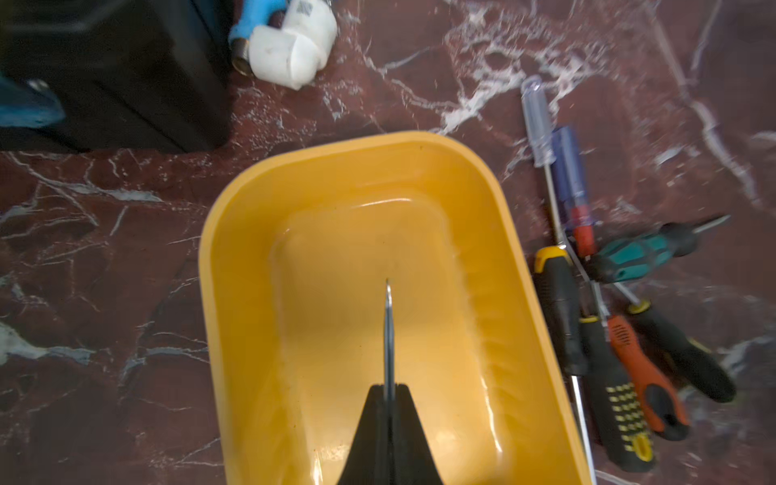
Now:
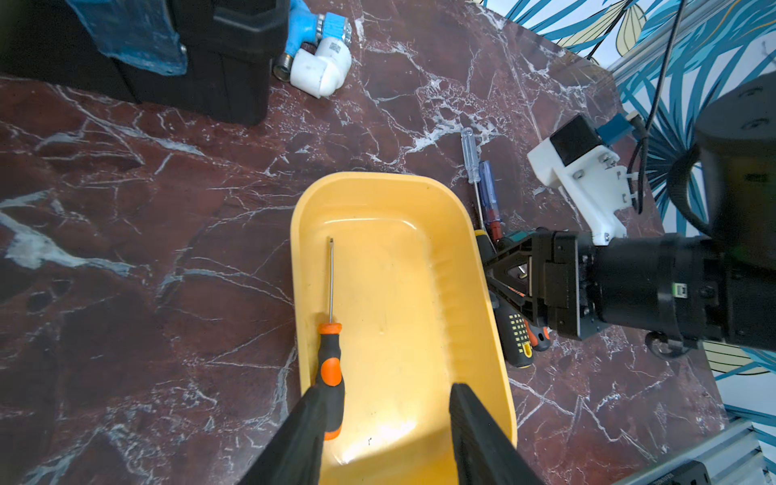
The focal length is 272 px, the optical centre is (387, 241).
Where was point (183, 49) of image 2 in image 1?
[39, 85]
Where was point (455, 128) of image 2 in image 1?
[511, 81]
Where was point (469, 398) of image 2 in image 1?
on the gripper
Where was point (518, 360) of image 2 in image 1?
[624, 462]
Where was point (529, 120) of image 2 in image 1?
[650, 34]
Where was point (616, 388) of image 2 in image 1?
out of view
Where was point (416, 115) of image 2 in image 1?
[446, 77]
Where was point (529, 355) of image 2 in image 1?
[646, 457]
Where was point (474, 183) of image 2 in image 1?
[545, 167]
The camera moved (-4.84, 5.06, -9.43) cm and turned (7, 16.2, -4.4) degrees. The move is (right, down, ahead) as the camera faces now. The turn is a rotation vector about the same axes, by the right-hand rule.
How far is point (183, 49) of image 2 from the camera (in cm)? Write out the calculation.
Match in image 1: (39, 85)
Lens distortion: small, but non-square pixels can throw off triangulation
Depth ≈ 17.4 cm
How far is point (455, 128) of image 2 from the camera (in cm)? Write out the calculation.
Match in image 1: (511, 81)
Lens distortion: small, but non-square pixels can throw off triangulation
Depth ≈ 38.3 cm
